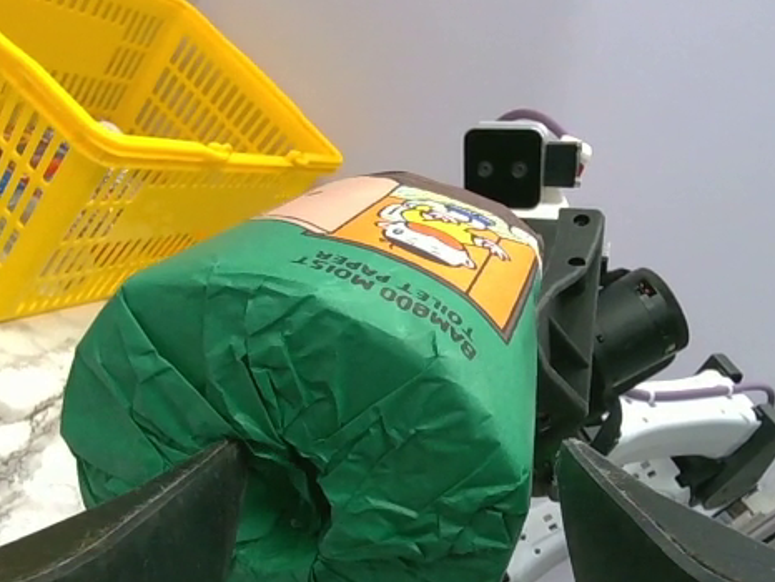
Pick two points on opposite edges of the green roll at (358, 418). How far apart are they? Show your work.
True span ≈ 11.0 cm
Edges: (64, 407), (533, 425)
Span in the image = √((533 − 64)² + (425 − 407)²) = 469 px
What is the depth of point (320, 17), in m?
0.850
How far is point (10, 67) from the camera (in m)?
0.468
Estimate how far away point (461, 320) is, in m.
0.139
